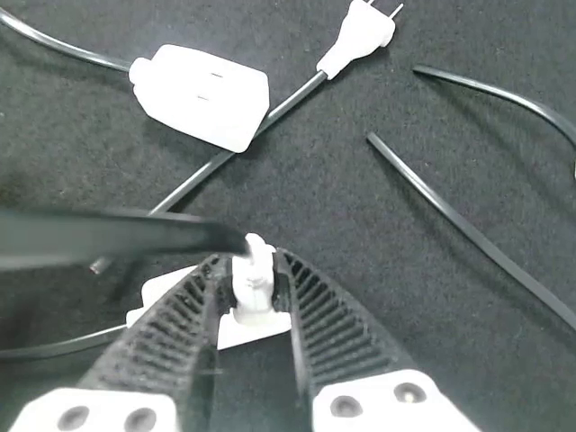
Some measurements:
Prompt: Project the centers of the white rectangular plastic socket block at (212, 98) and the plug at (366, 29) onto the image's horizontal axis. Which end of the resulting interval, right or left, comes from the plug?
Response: right

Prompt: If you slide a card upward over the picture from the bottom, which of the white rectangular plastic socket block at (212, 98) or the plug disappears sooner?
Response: the white rectangular plastic socket block

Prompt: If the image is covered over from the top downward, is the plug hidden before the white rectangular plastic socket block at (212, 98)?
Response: yes

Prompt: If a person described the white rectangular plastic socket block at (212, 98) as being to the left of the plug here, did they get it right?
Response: yes

